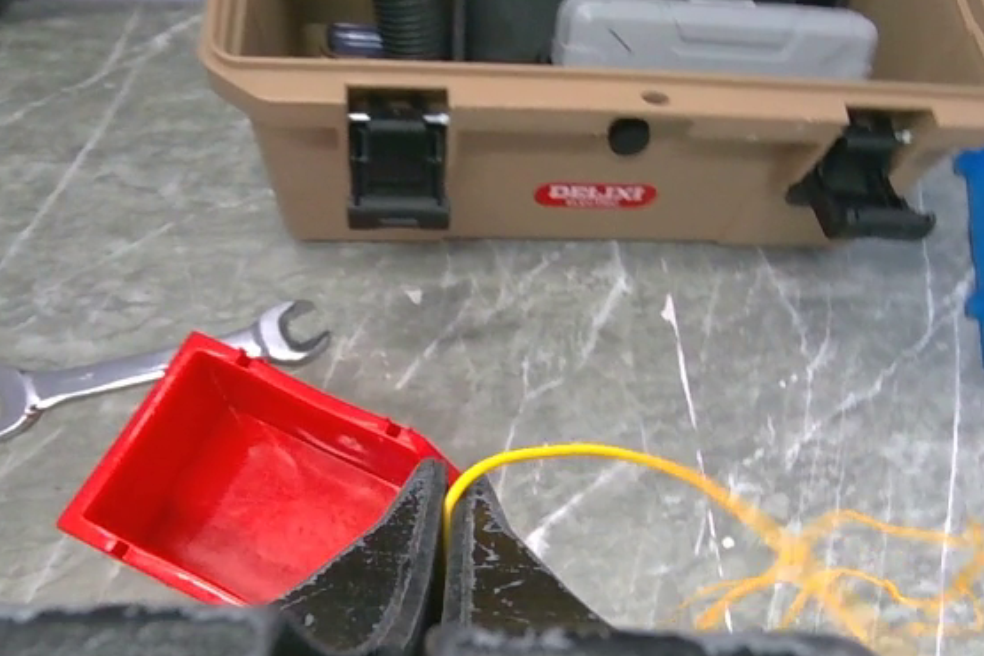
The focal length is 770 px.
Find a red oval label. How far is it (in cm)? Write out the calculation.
Pixel: (582, 195)
Edge pixels: (536, 193), (654, 197)
Apparent size = sqrt((654 - 536)^2 + (197 - 193)^2) = 118 px
Real size: about 7.8 cm
Distance from the camera = focal length * real size / apparent size = 770 * 7.8 / 118 = 50.9 cm
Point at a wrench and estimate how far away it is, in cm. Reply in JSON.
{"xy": [29, 390], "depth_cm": 46.2}
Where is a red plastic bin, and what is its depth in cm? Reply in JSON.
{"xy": [249, 474], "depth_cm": 46.2}
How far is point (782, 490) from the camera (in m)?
0.49
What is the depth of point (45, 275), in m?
0.50
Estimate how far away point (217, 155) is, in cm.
55.1
